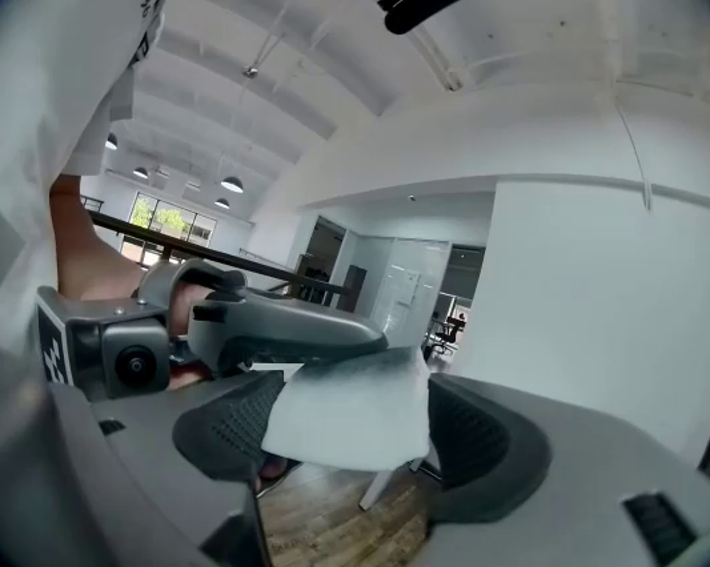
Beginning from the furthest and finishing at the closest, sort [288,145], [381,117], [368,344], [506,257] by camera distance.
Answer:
1. [288,145]
2. [381,117]
3. [506,257]
4. [368,344]

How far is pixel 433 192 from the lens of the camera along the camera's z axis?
1.823m

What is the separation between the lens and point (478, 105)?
1.336m

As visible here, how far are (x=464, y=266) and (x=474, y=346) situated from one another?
4.532 metres

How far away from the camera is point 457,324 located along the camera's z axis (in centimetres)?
505.8

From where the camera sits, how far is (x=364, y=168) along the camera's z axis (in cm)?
249.3

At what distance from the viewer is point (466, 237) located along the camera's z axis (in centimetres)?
329.0

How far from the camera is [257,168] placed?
581.0 centimetres

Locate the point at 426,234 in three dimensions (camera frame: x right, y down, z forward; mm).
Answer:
(1495, -1008, 3973)

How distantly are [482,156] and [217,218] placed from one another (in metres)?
7.888

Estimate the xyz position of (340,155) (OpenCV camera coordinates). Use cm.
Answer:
(-25.9, -225.3, 315.2)

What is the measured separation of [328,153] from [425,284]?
328.8cm

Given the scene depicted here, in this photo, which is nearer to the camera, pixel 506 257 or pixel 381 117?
pixel 506 257

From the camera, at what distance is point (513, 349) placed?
0.971 metres

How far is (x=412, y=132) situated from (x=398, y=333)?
363.0 centimetres

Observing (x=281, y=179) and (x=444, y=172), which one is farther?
(x=281, y=179)

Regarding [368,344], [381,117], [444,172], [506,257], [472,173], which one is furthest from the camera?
[381,117]

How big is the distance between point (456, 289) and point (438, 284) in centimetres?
173.6

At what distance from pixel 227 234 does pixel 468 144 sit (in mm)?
7635

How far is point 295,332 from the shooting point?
0.322 feet

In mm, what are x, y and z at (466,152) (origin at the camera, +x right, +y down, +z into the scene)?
(961, -1123, 1404)

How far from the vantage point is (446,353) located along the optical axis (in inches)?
209.78

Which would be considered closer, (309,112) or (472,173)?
(472,173)
